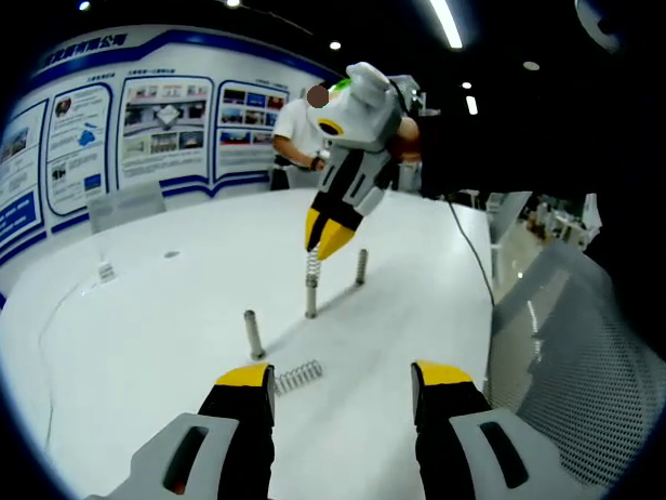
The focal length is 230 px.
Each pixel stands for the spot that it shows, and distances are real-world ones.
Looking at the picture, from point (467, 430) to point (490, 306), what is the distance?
1.182 ft

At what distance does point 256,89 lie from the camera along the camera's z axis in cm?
200.2

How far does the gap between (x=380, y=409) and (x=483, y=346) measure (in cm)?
17.1

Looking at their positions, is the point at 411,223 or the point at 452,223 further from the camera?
the point at 452,223

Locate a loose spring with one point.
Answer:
(300, 372)

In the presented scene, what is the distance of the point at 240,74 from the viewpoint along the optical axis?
1.761 metres

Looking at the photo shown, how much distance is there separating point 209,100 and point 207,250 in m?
2.102

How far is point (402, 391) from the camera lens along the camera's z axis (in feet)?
0.605

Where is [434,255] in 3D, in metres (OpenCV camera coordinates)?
(0.242, 0.013, 0.513)

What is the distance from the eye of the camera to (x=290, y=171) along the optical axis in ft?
4.840

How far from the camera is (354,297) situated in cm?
34.0

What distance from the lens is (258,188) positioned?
100.04 inches

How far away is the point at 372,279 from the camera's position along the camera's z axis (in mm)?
394

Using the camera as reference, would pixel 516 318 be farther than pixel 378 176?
Yes

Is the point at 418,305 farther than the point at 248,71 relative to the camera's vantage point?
No

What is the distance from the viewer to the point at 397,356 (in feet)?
0.753

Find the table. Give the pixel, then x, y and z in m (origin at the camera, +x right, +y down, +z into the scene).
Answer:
[148, 317], at (-0.265, 0.093, 0.239)

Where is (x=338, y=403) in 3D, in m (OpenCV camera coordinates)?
(0.005, 0.137, 0.173)

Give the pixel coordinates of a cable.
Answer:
[479, 262]

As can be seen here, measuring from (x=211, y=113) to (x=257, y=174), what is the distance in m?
0.937

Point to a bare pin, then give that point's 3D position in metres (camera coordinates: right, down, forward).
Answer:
[251,336], at (-0.079, 0.082, 0.201)
